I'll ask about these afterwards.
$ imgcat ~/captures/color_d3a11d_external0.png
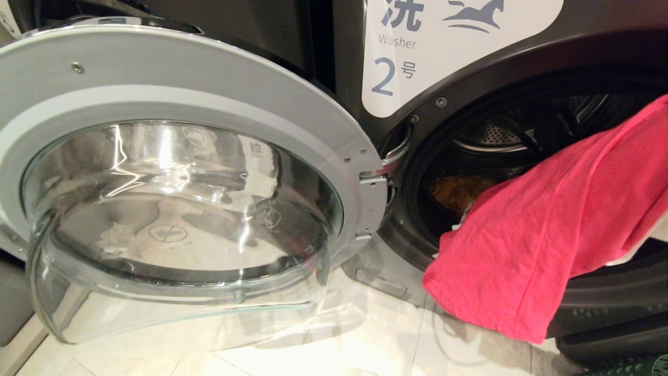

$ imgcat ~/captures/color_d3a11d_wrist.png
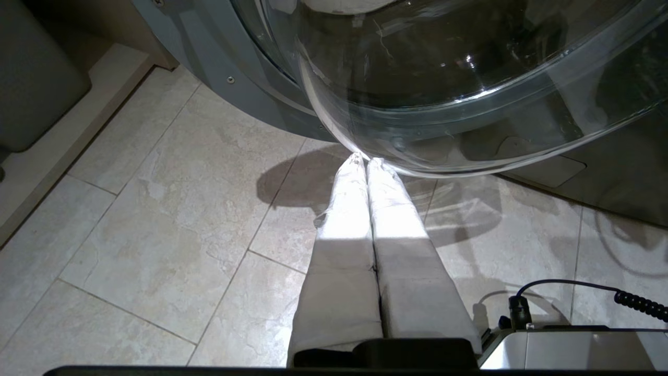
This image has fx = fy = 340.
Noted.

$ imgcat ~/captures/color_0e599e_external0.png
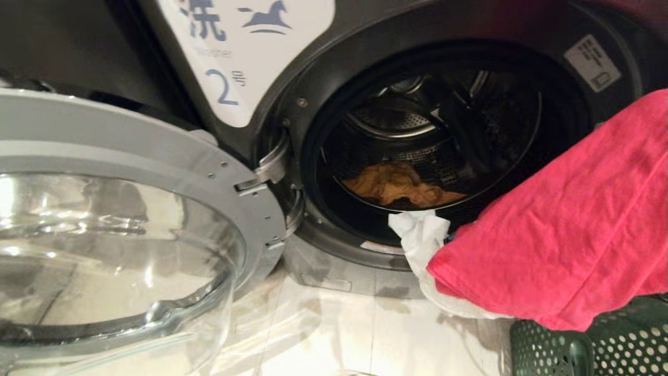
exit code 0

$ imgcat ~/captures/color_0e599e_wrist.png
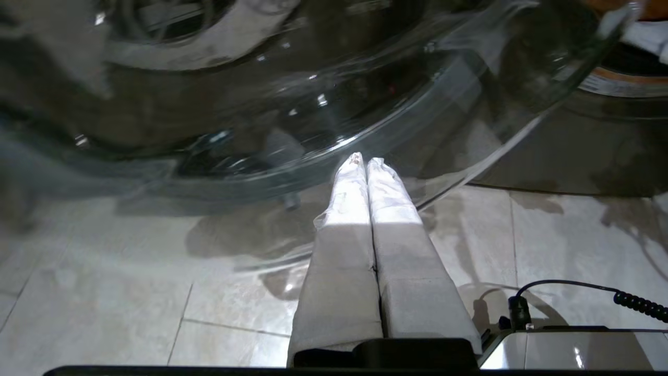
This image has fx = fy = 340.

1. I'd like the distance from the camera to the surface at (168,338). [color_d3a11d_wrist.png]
Somewhere near 71.8 cm.
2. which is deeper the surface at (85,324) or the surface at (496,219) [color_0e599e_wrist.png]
Farther: the surface at (496,219)
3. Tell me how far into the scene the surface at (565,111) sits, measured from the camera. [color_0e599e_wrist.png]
58.4 cm, roughly.
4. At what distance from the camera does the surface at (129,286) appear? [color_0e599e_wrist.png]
Depth: 75.7 cm.
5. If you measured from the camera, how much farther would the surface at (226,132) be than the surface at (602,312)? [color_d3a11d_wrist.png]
Around 20.9 cm deeper.
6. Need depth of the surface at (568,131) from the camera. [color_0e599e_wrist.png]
That's 63.0 cm.
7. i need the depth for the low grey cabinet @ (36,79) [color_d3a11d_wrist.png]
78.3 cm.
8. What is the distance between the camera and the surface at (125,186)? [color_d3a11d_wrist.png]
The camera is 86.8 cm from the surface at (125,186).
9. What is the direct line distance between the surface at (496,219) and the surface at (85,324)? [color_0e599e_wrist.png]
Straight line: 98.2 cm.
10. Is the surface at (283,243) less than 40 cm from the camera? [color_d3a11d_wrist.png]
No
